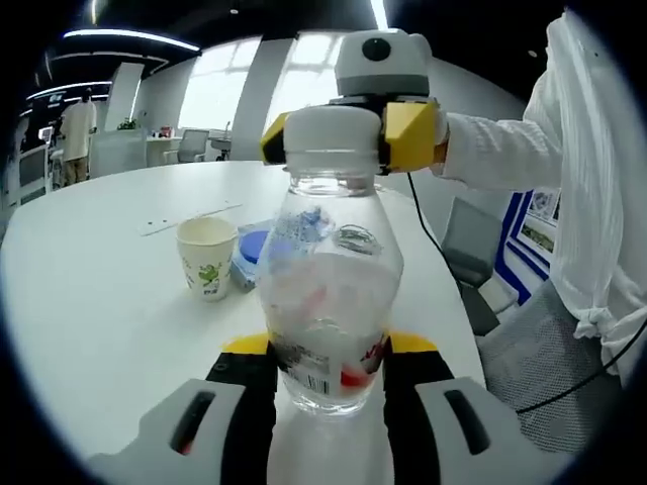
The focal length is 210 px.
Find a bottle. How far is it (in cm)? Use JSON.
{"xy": [331, 258], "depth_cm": 6.3}
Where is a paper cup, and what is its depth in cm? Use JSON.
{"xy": [205, 237], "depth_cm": 22.1}
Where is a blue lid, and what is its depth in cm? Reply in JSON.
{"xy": [253, 241], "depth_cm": 34.6}
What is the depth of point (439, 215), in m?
2.207
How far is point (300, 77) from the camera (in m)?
2.247
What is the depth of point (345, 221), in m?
0.062
